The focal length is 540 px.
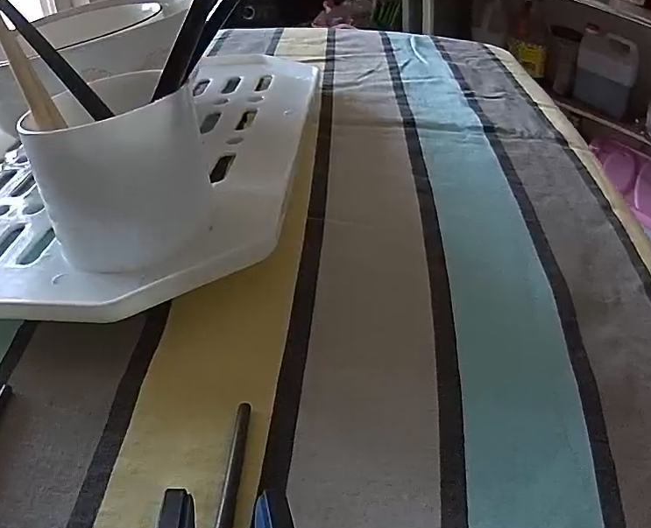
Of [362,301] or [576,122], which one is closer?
[362,301]

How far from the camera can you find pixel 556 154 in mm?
310

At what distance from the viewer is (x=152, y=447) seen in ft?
0.483

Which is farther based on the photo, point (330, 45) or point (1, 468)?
point (330, 45)

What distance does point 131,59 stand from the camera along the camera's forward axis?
0.822ft

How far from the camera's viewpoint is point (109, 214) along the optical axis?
0.180 m

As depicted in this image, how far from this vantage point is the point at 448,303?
0.659 feet

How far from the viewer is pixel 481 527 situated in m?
0.131

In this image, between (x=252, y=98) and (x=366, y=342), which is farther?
(x=252, y=98)

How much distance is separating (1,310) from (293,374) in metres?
0.110

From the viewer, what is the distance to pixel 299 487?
13.9 centimetres

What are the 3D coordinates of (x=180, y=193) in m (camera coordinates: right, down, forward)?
(-0.052, -0.027, 0.192)

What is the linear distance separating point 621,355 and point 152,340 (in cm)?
17.5

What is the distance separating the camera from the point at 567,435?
0.155 metres

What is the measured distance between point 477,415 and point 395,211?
11.5 cm

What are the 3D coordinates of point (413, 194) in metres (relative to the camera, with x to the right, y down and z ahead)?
(0.043, -0.035, 0.262)

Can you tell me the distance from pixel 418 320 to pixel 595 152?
1256mm
